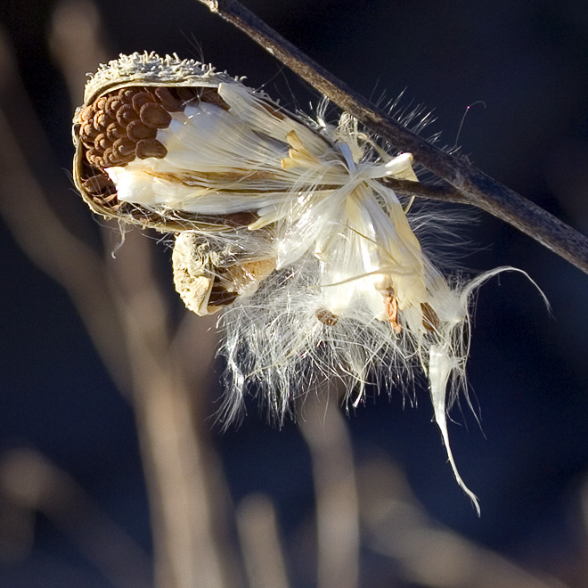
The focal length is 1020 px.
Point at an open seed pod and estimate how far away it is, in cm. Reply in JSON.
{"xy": [136, 129], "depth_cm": 20.5}
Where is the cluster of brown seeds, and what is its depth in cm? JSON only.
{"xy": [129, 129], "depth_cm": 20.6}
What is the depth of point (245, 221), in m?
0.22
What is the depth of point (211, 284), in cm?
23.5
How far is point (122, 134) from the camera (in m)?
0.21
